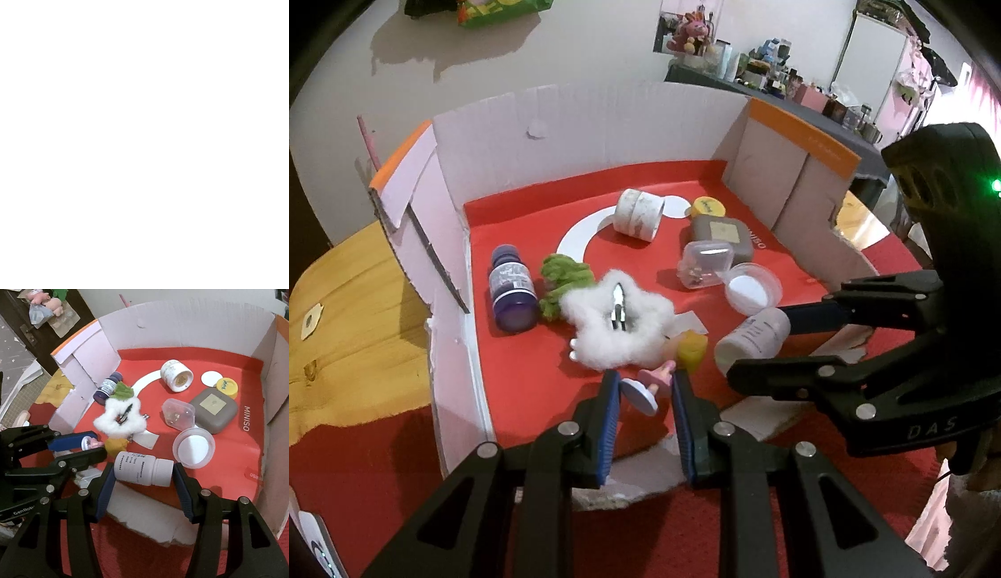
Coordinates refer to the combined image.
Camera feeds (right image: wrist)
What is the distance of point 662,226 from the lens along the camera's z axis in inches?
8.67

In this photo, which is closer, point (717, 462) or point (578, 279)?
point (717, 462)

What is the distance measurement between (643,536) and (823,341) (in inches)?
6.65

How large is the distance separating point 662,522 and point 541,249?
0.194 metres

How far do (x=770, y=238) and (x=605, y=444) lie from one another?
0.744 ft

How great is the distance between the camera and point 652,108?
7.12 inches

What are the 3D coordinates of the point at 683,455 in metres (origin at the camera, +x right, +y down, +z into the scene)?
(0.012, 0.048, 0.080)

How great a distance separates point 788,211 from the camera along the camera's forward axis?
216 millimetres

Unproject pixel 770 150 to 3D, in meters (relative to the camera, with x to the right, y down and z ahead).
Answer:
(0.117, -0.148, 0.205)

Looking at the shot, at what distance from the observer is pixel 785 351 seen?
15.9 centimetres

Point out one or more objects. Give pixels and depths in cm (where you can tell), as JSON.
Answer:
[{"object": "green printed bag", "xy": [498, 9]}, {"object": "wooden table", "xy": [343, 285]}, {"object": "pink plush toy", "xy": [692, 32]}, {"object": "dark counter", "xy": [790, 106], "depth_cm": 68.6}, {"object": "pale plaster wall", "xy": [600, 48]}, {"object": "cluttered dark shelf", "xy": [778, 61]}]

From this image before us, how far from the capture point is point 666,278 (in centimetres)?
18.8

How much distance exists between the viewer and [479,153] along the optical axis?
5.80 inches

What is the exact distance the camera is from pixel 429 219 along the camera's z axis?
0.110 metres

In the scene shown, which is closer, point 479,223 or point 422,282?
point 422,282

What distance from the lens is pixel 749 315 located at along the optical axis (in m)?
0.162

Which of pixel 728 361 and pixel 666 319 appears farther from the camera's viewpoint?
pixel 666 319

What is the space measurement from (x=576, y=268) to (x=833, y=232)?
19.9 cm
